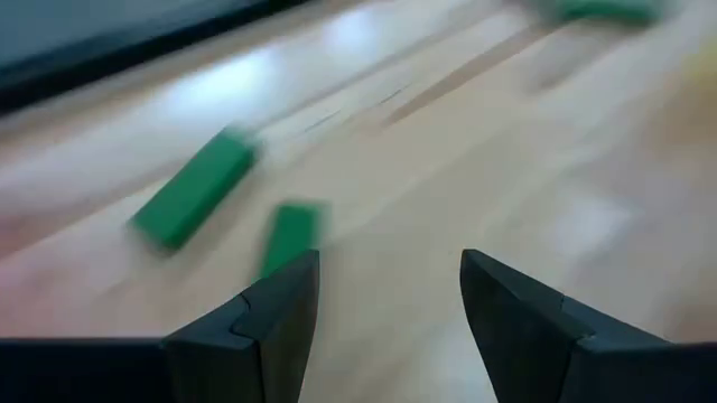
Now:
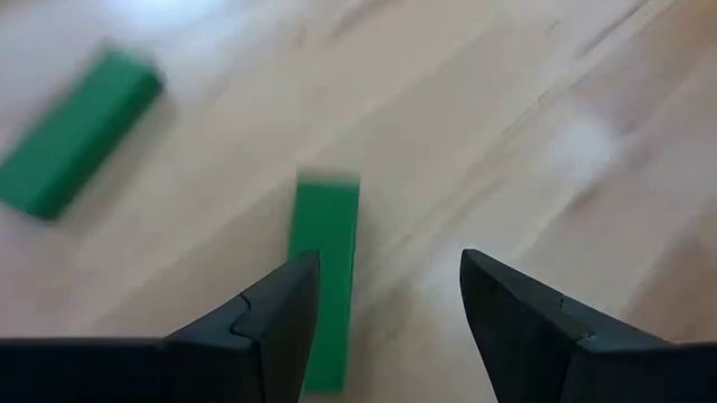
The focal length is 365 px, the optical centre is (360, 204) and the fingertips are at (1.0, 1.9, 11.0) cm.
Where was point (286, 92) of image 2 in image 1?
[351, 166]
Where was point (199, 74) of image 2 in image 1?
[288, 151]
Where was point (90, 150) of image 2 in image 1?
[207, 201]
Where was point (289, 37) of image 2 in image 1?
[358, 123]
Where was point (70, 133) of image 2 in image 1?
[196, 188]
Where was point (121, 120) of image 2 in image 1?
[228, 182]
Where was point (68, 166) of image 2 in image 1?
[193, 211]
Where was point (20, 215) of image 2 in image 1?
[154, 245]
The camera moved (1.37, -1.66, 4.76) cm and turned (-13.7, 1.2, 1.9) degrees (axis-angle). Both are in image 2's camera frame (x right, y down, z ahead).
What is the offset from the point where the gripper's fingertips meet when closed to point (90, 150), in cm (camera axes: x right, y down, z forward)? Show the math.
In image 1: (207, 201)
Lens distortion: small
Corrected for the turn = (207, 201) rotated by (13.7, -1.2, -1.9) degrees = (192, 117)
Disparity in x = 192 - 90 = 102 px
Pixels from centre = 192 - 360 = -168 px
Depth = (focal length * move right - pixels from centre * move ahead) / disparity = (365 * 1.37 - (-168) * 4.76) / 102 = (500.05 - (-799.68)) / 102 = 1299.73 / 102 = 12.7 cm
Right of the camera: about -9.6 cm
Down from the camera: about -1.9 cm
Offset = (right, down, depth) - fingertips = (-9.6, -1.9, 12.7) - (1.0, 1.9, 11.0) = (-10.6, -3.8, 1.7) cm
If I closed now, would that point be between the fingertips? no
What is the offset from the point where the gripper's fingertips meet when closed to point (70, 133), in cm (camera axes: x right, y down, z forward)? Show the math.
In image 1: (196, 188)
Lens distortion: small
Corrected for the turn = (196, 188) rotated by (13.7, -1.2, -1.9) degrees = (178, 103)
Disparity in x = 178 - 70 = 108 px
Pixels from centre = 178 - 360 = -182 px
Depth = (focal length * move right - pixels from centre * move ahead) / disparity = (365 * 1.37 - (-182) * 4.76) / 108 = (500.05 - (-866.32)) / 108 = 1366.37 / 108 = 12.7 cm
Right of the camera: about -10.3 cm
Down from the camera: about -2.5 cm
Offset = (right, down, depth) - fingertips = (-10.3, -2.5, 12.7) - (1.0, 1.9, 11.0) = (-11.3, -4.4, 1.7) cm
If I closed now, would that point be between the fingertips? no
